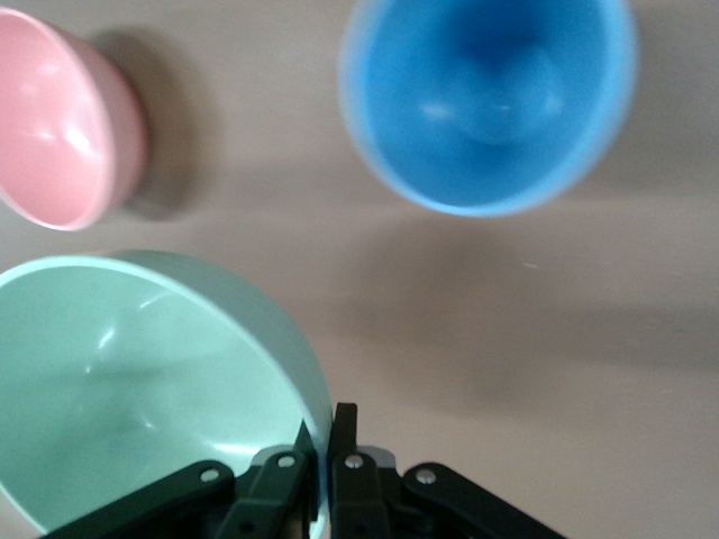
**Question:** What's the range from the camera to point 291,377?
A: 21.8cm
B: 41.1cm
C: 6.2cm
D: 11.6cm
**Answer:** D

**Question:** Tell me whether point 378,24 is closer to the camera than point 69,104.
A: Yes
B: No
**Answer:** A

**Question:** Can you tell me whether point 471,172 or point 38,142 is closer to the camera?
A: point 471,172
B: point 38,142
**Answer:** A

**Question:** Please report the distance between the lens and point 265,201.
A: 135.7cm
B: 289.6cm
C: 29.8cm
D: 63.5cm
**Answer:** C

